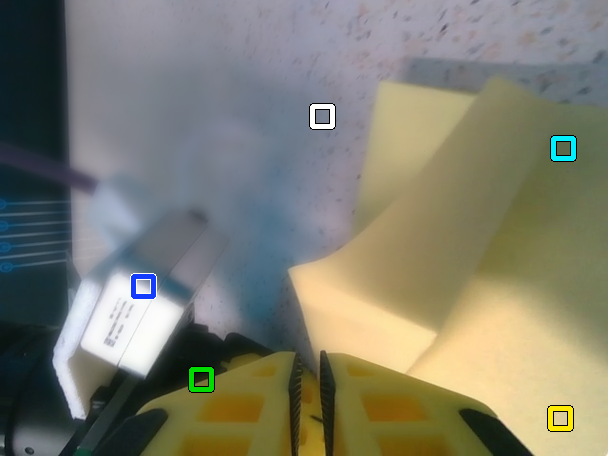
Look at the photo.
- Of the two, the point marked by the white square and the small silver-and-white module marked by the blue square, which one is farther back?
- The point marked by the white square
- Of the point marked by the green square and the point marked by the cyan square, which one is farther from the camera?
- The point marked by the green square
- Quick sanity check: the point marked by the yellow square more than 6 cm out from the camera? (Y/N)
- Y
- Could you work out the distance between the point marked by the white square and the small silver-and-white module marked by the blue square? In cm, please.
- Around 9.9 cm
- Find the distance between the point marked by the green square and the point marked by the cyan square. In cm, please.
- Around 15.0 cm
